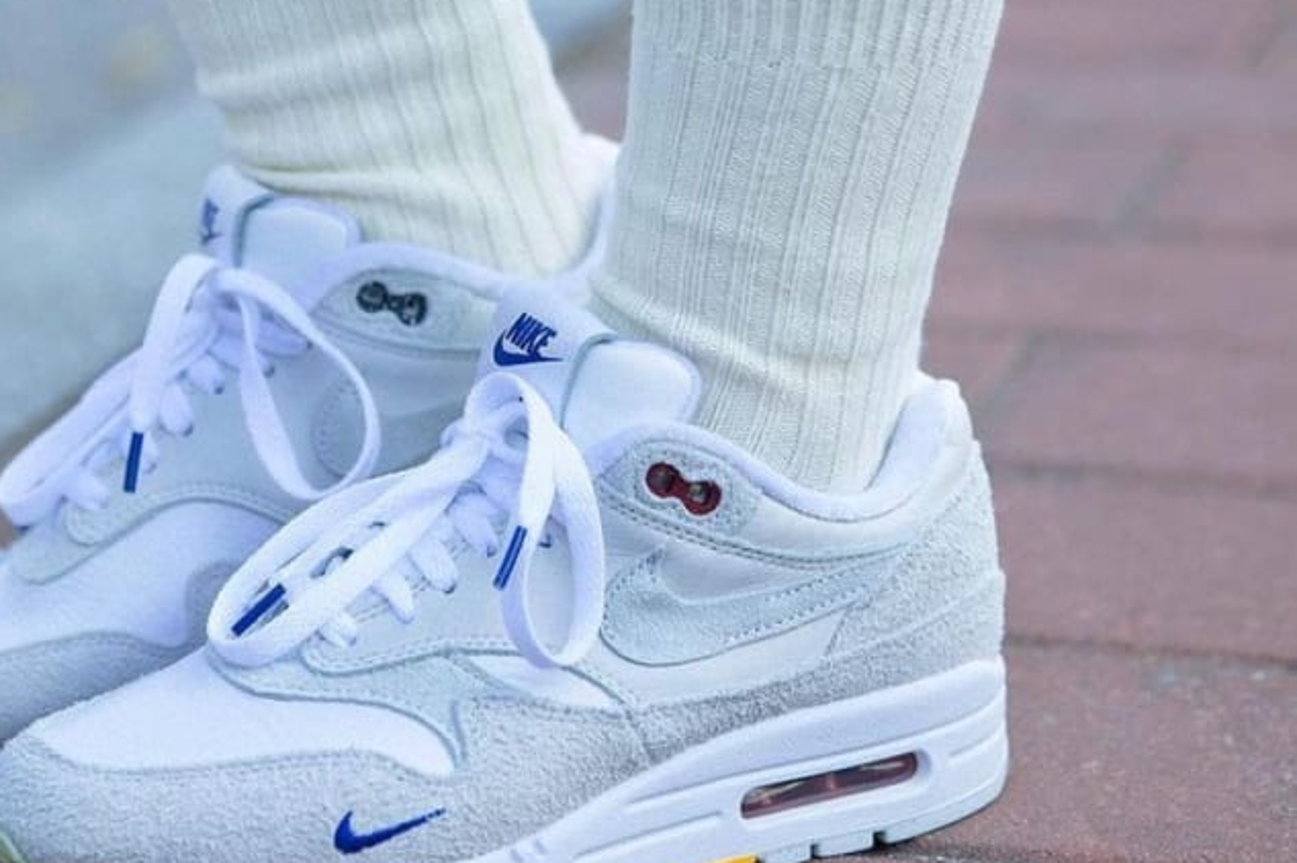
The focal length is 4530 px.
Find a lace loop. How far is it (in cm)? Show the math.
Pixel: (416, 528)
Edge pixels: (207, 624), (594, 481)
Apparent span = sqrt((594 - 207)^2 + (624 - 481)^2) = 413 px
Actual span: about 9.3 cm
Depth = focal length * actual span / apparent span = 4530 * 9.3 / 413 = 102.0 cm
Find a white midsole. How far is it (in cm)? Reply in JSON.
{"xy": [655, 821], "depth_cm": 102.8}
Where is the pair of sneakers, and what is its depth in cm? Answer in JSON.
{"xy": [434, 622], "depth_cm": 102.4}
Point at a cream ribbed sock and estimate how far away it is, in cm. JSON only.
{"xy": [798, 166], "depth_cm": 100.5}
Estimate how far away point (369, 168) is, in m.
1.108
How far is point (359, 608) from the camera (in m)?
1.021
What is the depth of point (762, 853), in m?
1.043
